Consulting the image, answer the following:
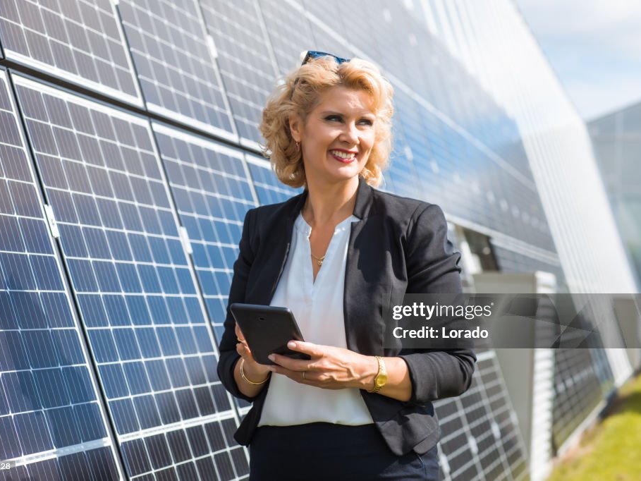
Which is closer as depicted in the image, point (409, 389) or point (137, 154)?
point (409, 389)

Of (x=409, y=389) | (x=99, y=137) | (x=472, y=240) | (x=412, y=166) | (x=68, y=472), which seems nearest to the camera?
(x=409, y=389)

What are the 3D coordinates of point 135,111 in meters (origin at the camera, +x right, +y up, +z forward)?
(-1.08, 0.75, 4.63)

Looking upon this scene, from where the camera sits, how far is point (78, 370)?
3.40m

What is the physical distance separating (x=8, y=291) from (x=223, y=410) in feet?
5.05

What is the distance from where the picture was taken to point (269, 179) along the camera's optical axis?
5.80 metres

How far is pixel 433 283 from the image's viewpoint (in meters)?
2.67

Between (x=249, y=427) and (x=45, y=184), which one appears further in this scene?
(x=45, y=184)

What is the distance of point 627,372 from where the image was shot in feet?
83.1

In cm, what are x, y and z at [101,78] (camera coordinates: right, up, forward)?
(-122, 90, 442)

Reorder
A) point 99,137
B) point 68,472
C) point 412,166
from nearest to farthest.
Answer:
point 68,472, point 99,137, point 412,166

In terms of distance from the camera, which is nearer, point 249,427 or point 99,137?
point 249,427

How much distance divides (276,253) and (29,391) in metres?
1.14

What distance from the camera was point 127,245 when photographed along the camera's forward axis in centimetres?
404

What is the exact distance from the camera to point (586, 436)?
15.8 m

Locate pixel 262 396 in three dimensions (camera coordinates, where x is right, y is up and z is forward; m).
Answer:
(-0.20, -0.55, 2.82)

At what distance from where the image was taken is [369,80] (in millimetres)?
2772

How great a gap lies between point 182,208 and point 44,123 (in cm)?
105

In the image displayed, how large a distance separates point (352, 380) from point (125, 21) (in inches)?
128

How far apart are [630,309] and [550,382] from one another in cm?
2313

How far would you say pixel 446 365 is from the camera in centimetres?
263

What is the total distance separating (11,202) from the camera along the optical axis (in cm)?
336

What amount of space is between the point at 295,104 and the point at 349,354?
3.29ft
